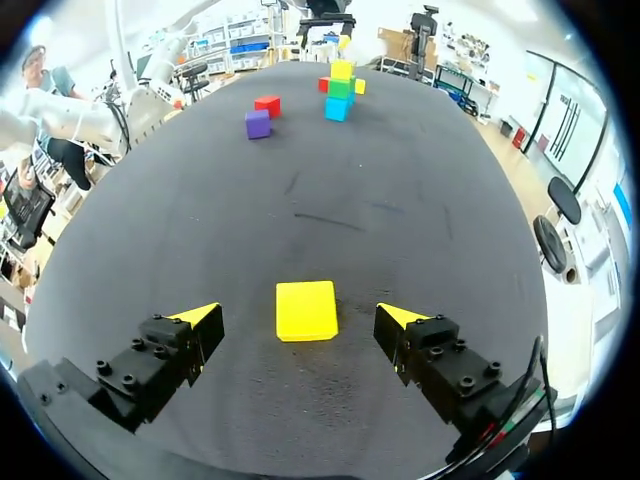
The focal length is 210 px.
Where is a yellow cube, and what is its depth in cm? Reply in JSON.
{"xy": [305, 304], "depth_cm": 10.4}
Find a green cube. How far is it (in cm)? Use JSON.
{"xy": [338, 87], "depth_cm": 25.8}
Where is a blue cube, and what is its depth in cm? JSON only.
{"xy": [336, 110], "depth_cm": 27.9}
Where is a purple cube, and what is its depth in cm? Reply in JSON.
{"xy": [258, 122], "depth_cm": 23.4}
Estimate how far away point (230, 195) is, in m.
0.191
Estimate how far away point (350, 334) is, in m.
0.121
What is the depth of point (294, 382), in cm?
10.2
